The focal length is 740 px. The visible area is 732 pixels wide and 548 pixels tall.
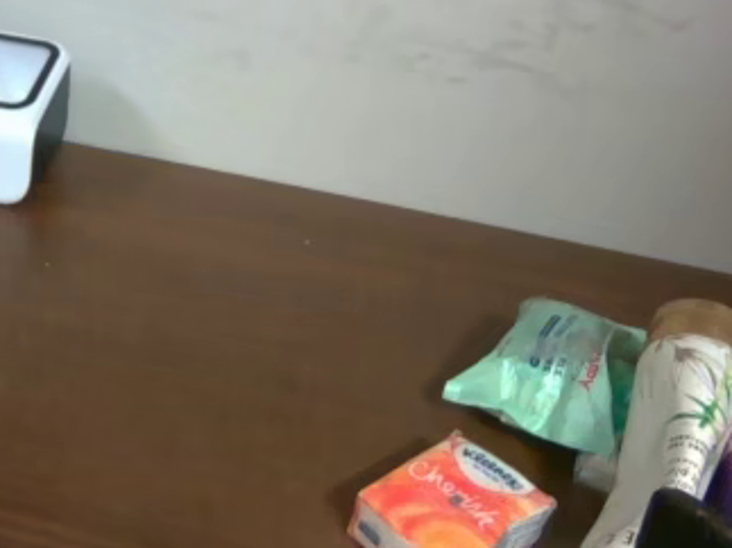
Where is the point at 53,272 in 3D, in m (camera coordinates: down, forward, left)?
(0.000, 0.435, 0.194)

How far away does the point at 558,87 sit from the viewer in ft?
1.986

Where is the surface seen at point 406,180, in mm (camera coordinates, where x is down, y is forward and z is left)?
(-80, 640, -33)

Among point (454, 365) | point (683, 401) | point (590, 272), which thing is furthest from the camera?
point (590, 272)

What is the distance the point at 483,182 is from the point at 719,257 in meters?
0.214

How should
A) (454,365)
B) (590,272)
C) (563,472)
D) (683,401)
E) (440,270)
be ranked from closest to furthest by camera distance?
(683,401) < (563,472) < (454,365) < (440,270) < (590,272)

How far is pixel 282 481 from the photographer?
336 mm

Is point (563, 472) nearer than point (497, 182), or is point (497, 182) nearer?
point (563, 472)

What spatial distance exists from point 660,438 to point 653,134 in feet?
1.160

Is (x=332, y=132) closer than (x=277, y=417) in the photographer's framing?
No

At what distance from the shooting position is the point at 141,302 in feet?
1.410

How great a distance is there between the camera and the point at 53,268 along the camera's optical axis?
0.437 meters

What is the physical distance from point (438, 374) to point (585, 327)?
85 millimetres

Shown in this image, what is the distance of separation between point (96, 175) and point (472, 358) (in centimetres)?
32.5

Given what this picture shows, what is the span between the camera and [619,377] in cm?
40.5

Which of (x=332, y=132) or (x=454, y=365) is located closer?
(x=454, y=365)

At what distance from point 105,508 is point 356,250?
0.301 meters

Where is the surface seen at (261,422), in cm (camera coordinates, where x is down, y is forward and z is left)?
(7.5, 36.7, 5.3)

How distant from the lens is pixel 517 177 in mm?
640

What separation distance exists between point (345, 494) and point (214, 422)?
0.073 metres

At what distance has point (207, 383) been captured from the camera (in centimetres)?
38.1

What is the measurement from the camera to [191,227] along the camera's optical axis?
1.731ft

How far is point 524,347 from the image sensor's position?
408mm
